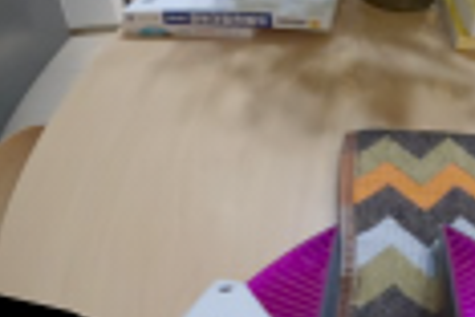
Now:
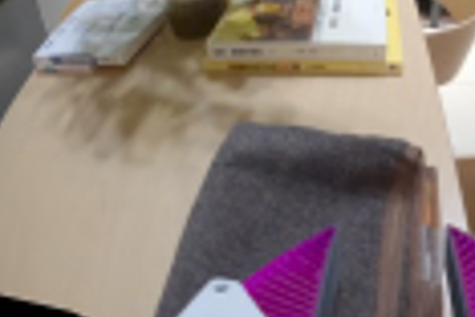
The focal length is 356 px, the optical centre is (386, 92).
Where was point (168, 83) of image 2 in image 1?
[412, 59]
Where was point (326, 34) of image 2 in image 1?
out of view
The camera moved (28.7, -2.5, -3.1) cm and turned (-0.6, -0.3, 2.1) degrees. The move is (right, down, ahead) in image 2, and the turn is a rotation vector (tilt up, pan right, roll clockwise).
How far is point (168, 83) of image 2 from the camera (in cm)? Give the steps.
In image 1: (412, 59)
Lens distortion: too large to triangulate
Depth ≈ 36.7 cm
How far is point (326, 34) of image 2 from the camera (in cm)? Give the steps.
In image 1: out of view, so can't triangulate
Depth ≈ 38.1 cm
